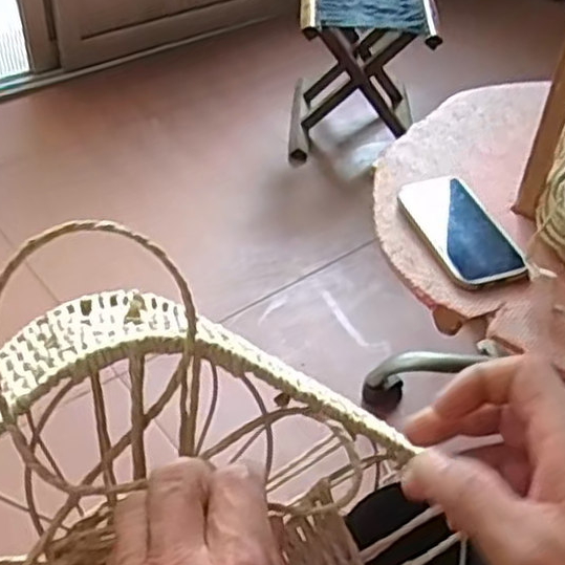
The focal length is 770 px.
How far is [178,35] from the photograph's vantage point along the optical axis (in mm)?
1807

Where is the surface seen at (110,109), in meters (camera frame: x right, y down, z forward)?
(-0.370, -0.373, 1.656)

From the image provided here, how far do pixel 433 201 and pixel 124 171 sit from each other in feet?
2.812

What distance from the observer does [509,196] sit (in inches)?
32.96

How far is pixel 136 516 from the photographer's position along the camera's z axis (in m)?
0.326

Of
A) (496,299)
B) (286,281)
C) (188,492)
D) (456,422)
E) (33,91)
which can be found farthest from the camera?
(33,91)

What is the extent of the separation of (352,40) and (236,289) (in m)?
0.643

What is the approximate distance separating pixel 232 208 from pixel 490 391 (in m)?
1.091

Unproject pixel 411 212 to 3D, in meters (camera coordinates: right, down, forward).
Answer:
(0.140, -0.076, 0.824)

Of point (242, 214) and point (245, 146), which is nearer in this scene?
point (242, 214)

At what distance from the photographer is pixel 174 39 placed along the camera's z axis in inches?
71.19

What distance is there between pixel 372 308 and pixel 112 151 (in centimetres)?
66.2

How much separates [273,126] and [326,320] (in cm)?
52.6

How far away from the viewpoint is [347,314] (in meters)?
1.255

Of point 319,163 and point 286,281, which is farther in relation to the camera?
point 319,163

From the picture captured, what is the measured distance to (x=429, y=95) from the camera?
1.758 metres

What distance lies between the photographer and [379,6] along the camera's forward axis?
1413 millimetres

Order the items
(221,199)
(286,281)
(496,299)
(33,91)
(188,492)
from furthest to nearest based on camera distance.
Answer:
1. (33,91)
2. (221,199)
3. (286,281)
4. (496,299)
5. (188,492)

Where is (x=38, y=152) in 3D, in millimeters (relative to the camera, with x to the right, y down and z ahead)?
(-491, -262, 1551)

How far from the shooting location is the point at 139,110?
1.656 meters

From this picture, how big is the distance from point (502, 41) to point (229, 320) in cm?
142.5

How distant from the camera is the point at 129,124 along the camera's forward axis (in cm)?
163.0

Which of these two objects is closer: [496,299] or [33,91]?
[496,299]
